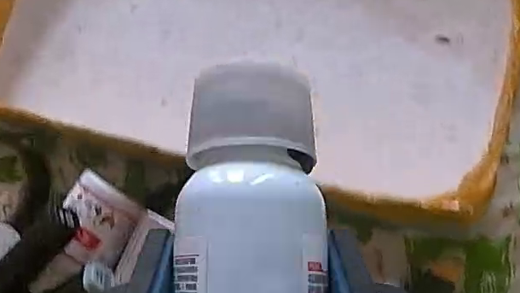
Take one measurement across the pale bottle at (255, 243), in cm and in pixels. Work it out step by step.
Real span ≈ 3.2 cm
Opposite edges: (173, 243), (328, 244)
Apparent span = √((328 - 173)² + (244 - 243)²) = 155 px
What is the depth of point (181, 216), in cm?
10.7
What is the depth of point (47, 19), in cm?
32.7
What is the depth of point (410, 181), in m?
0.20
